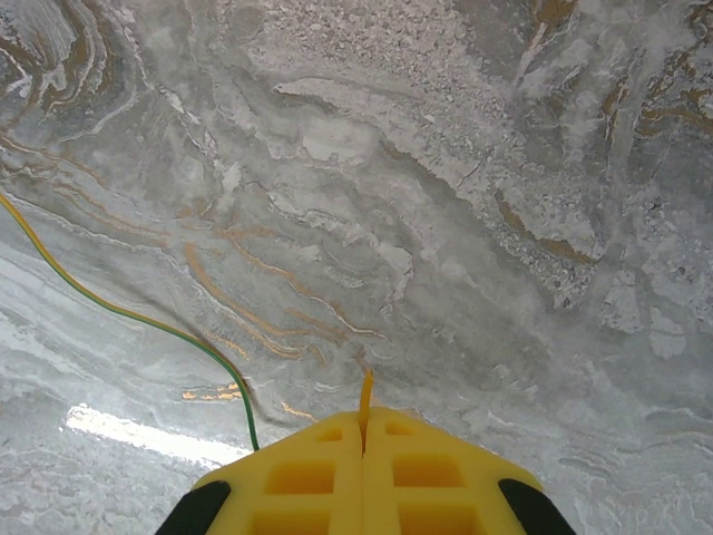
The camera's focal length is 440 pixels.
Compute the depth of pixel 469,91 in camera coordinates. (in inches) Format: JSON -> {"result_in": 5.6}
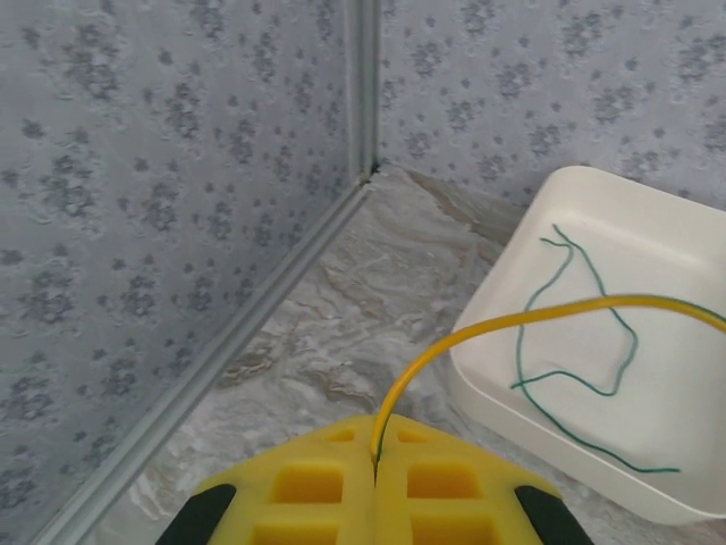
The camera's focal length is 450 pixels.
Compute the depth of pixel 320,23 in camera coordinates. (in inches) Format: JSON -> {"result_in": 19.9}
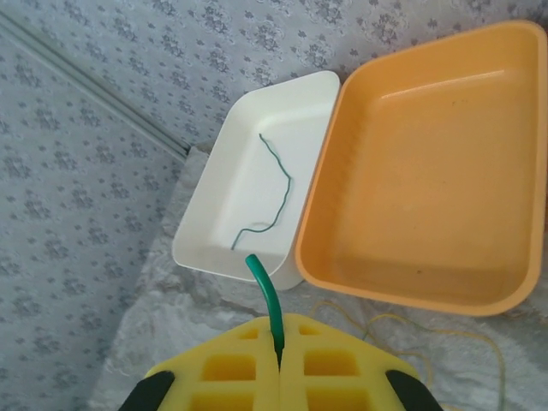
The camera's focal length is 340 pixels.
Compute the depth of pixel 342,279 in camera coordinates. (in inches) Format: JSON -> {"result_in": 17.1}
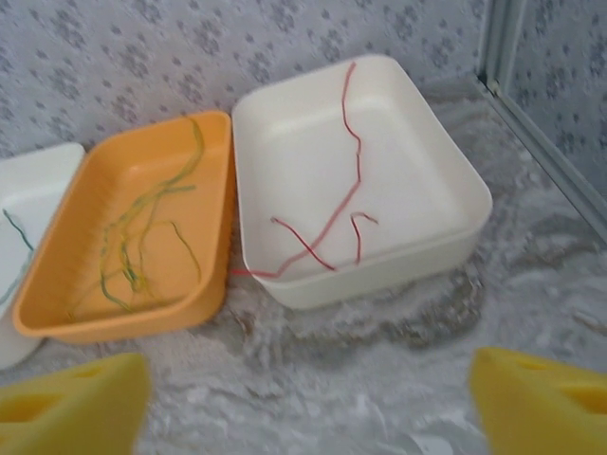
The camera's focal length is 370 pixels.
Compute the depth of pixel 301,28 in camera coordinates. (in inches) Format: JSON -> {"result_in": 21.4}
